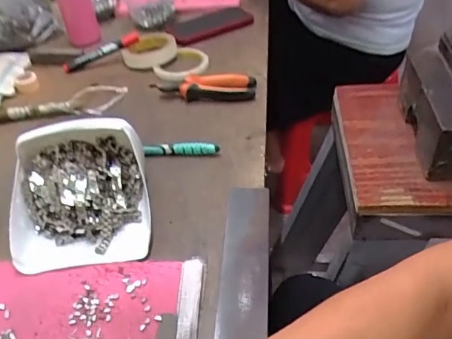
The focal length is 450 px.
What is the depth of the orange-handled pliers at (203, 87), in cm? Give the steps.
Edge pixels: (150, 86), (256, 85)
Actual span parallel to the image plane ≈ 16.7 cm
Span in pixels = √((256 − 150)² + (86 − 85)²) = 106 px
Depth = focal length × actual span / span in pixels = 450 × 16.7 / 106 = 70.9 cm
